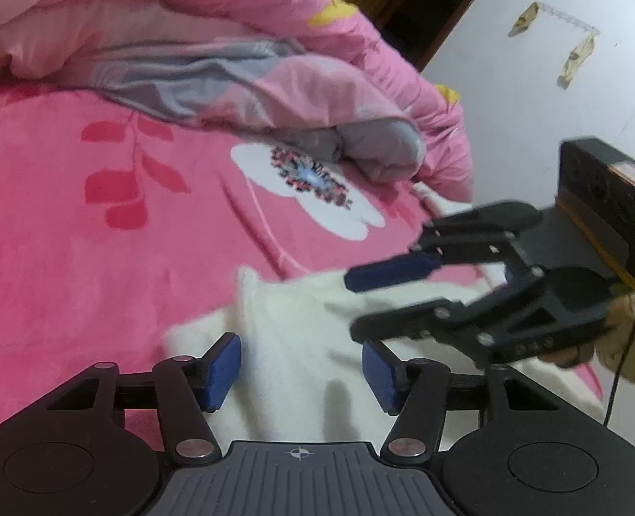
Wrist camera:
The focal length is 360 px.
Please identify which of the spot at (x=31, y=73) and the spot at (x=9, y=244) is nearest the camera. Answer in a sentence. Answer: That would be the spot at (x=9, y=244).
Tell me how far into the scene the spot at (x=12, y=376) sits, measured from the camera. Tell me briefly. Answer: 9.9cm from the camera.
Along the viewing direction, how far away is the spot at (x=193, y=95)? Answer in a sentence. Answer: Its depth is about 38.0cm.
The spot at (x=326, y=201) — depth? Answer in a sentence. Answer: The camera is 46.0cm from the spot at (x=326, y=201).
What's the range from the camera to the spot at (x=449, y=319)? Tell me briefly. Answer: About 17.3cm from the camera.
